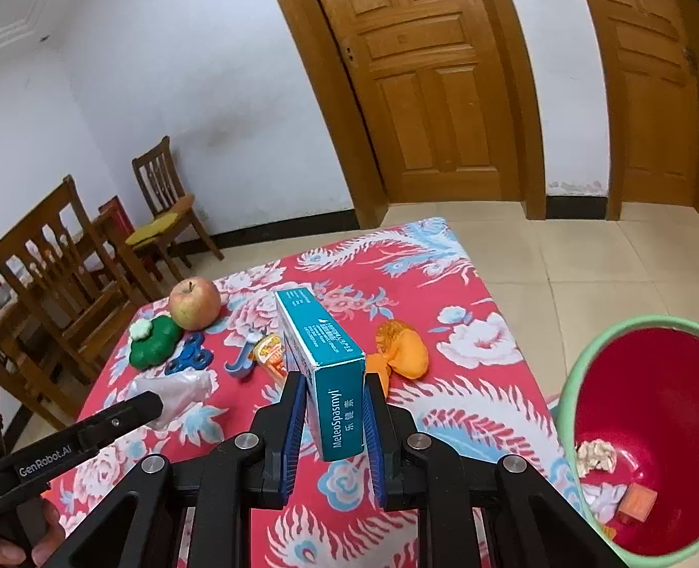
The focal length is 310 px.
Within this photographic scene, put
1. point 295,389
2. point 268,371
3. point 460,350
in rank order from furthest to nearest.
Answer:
point 268,371, point 460,350, point 295,389

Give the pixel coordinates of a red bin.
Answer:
(667, 440)

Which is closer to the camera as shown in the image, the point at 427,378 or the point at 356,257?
the point at 427,378

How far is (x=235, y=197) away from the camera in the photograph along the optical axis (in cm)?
180.6

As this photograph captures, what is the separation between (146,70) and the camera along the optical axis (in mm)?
1297

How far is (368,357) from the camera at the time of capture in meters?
0.244

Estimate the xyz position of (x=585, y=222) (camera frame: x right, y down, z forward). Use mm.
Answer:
(1138, -309, 1172)

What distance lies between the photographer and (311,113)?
1347mm

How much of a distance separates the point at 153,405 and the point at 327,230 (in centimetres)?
166.3

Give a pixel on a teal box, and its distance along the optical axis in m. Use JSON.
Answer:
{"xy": [328, 364], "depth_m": 0.103}

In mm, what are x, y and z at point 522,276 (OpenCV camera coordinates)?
(657, -37, 1062)

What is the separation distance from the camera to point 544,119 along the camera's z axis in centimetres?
100.8

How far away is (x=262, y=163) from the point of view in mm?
1603

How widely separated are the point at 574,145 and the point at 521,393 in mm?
1392

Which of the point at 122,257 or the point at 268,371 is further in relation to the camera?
the point at 122,257

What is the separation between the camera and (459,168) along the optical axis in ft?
5.026

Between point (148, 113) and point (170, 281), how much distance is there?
47.55 inches

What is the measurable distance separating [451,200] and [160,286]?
2.028 meters

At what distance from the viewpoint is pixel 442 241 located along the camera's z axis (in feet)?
1.234
